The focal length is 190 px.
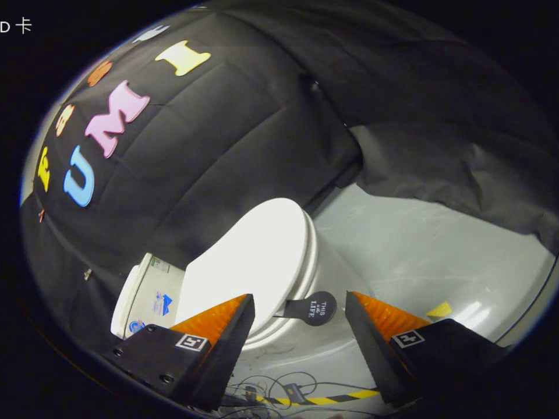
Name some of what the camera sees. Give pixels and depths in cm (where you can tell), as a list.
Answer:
- white tank [147,296]
- yellow scrap [441,309]: 26.5 cm
- pale grey floor [435,255]: 39.9 cm
- yellow-black striped tape [331,399]

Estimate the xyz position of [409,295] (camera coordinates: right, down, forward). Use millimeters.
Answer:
(350, 270, 381)

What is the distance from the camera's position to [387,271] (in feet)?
1.598

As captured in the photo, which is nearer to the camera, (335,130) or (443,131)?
(443,131)

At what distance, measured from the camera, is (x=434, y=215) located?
0.480 m

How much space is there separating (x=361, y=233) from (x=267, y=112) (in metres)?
0.650

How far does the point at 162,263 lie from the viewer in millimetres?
521

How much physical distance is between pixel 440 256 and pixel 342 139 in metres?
0.704

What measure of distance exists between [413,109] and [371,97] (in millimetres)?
166

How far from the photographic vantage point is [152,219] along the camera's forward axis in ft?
2.513

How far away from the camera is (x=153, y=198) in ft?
2.378

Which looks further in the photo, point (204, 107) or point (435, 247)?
point (204, 107)

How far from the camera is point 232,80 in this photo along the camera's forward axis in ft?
1.858

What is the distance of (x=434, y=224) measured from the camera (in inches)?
18.15

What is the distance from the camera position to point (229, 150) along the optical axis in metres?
0.708

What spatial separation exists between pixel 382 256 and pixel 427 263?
15.7 cm

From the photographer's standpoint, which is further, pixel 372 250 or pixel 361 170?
pixel 361 170

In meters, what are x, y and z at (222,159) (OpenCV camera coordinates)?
(-0.230, -0.228, 0.720)
